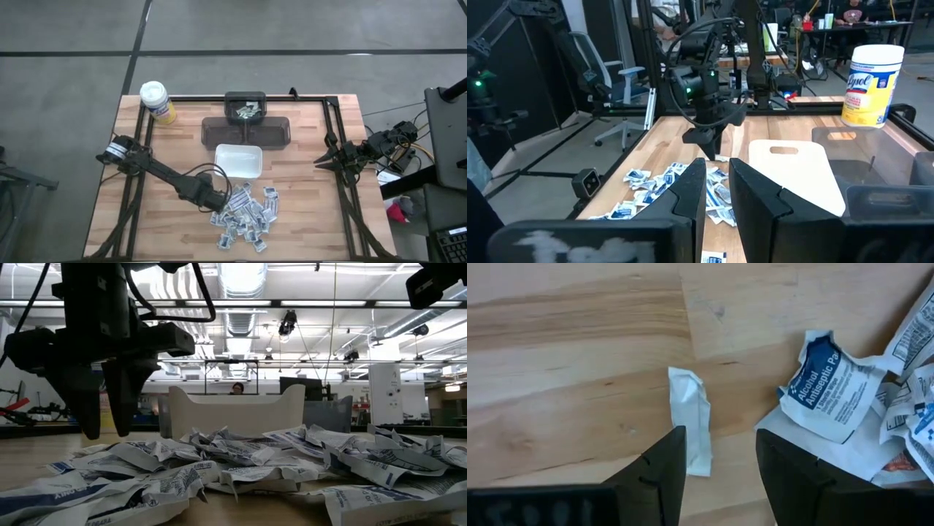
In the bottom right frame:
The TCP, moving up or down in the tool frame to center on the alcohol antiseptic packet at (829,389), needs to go 19 millimetres up.
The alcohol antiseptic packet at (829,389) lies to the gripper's right.
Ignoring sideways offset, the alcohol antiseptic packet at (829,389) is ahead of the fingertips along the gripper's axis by 14 millimetres.
